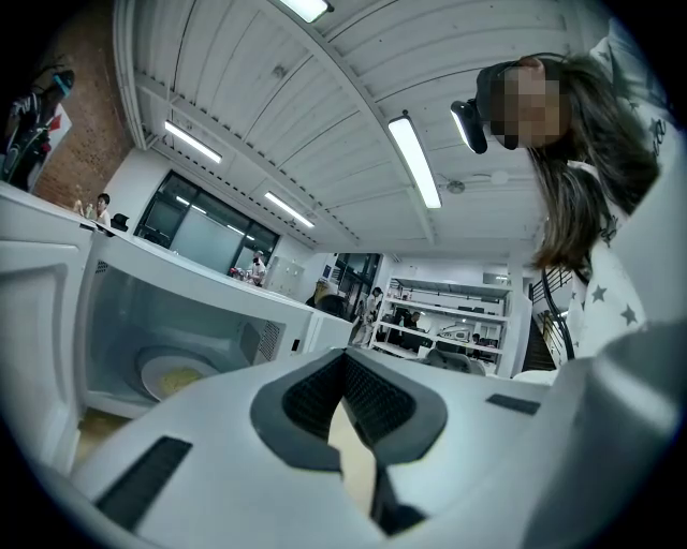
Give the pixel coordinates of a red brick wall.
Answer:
(91, 141)

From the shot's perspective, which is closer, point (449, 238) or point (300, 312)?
point (300, 312)

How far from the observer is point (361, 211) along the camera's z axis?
9.834ft

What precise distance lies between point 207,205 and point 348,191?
337.8cm

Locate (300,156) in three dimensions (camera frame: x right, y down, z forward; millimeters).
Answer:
(-633, -1710, 2054)

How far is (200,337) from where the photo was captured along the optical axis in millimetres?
339

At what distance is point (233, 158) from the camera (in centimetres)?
222.5

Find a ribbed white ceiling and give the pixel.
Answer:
(269, 97)

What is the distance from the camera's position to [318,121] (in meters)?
1.471

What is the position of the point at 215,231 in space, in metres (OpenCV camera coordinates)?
(-3.100, -0.992, 3.288)

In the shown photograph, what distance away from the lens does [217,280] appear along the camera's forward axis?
0.188 meters

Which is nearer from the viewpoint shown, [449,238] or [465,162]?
[465,162]

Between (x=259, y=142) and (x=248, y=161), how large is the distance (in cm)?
38.6

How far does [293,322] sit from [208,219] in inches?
175.38

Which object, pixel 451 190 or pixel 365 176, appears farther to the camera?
pixel 365 176

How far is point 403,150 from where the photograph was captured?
4.163 feet

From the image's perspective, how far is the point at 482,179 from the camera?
4.785 ft

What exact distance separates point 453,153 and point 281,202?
2764mm

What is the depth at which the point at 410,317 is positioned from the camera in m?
2.851
